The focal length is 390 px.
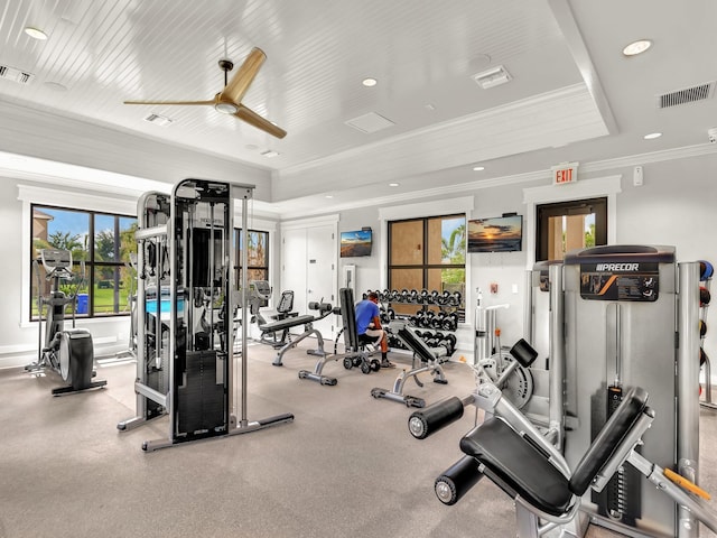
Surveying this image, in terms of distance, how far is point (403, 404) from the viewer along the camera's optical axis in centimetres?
400

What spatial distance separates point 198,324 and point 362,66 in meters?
2.65

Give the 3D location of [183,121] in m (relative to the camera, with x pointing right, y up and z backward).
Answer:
(-2.16, 1.82, -4.86)

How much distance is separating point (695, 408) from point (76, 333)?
546 cm

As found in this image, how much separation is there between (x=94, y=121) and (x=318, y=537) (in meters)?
5.30

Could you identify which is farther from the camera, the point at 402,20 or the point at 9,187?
the point at 9,187

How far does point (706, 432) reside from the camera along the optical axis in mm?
3277

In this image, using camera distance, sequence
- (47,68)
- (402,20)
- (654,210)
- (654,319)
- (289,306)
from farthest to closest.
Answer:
(289,306) → (654,210) → (47,68) → (402,20) → (654,319)

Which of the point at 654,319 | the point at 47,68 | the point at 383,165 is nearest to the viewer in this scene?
the point at 654,319

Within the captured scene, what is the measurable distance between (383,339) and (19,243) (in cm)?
528

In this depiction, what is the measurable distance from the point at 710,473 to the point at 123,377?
5867 mm

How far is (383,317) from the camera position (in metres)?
6.47

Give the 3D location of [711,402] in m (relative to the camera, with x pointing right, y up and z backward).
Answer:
(3.51, -1.33, -3.91)

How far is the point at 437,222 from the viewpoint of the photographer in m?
6.62

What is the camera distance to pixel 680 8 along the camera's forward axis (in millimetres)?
2088

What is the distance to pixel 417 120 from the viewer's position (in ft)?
15.5

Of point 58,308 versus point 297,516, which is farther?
point 58,308

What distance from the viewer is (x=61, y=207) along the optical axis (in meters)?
5.89

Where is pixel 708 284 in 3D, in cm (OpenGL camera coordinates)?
(385, -17, -434)

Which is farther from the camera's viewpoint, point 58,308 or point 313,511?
point 58,308

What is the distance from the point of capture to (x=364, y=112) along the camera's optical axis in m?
4.53

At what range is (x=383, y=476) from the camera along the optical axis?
260 centimetres

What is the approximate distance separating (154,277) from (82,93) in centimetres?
229
